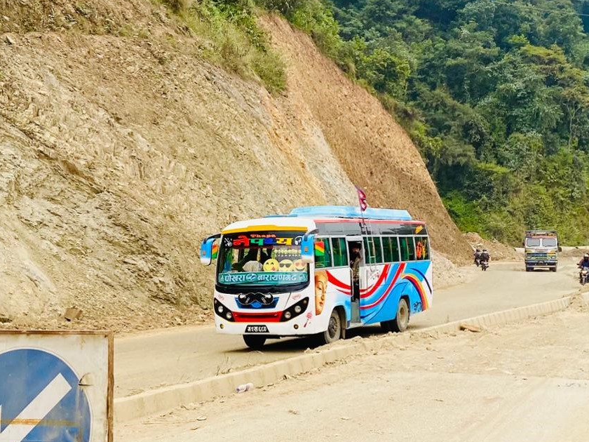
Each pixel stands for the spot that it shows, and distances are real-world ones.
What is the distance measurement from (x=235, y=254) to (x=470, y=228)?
4900cm

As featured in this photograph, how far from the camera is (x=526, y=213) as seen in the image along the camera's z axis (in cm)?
6747

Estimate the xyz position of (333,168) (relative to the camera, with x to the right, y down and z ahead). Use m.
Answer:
(1.84, -2.47, 41.06)

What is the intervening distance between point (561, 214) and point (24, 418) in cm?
6845

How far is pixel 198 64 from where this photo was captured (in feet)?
105

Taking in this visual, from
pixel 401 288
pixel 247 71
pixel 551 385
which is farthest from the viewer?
pixel 247 71

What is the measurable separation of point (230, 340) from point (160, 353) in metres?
2.82

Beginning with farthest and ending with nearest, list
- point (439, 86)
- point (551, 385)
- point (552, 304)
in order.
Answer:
point (439, 86) → point (552, 304) → point (551, 385)

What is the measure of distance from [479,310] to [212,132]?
35.5ft

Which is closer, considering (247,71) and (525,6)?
(247,71)

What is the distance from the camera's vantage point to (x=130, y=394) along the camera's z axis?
38.7 ft

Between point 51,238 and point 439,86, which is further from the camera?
point 439,86

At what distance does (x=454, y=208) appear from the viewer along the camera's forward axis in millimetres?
65747

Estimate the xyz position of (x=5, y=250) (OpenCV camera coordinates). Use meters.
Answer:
(-6.42, 0.65, 20.28)

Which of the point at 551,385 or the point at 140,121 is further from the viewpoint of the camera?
the point at 140,121

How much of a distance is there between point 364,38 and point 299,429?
60076mm

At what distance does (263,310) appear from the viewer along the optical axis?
17.4 meters

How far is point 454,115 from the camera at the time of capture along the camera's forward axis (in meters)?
66.7

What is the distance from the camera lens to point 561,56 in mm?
72927

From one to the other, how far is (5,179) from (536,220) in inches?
2076

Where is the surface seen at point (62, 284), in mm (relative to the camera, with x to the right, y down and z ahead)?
(-5408, 1488, 21221)

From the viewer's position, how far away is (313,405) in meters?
11.3

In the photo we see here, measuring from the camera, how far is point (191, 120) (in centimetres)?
2938
